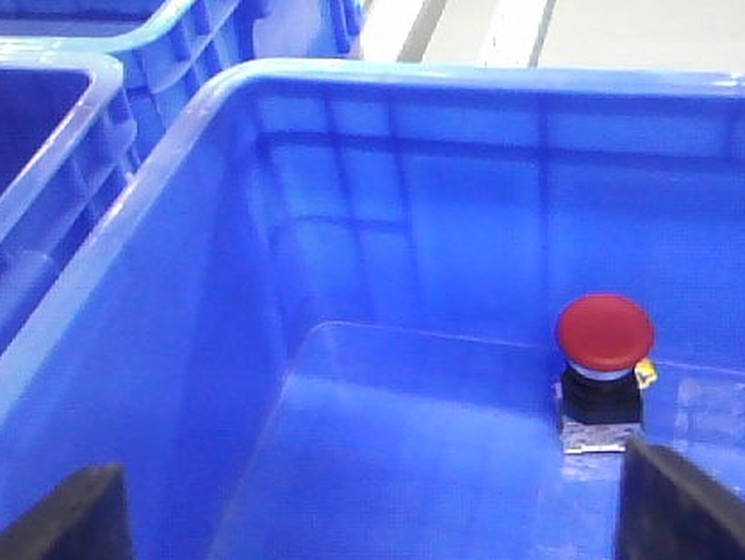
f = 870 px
Measured only along the gripper's pointing direction, how far away from the fingertips is the red button located at 603,327, in inches?
Approximately 8.6 inches.
For alignment with the blue crate located at 302,327, would you move the gripper left or right?
Left.
30 inches forward along the gripper axis — would that still leave it short of the blue crate located at 302,327?
No.
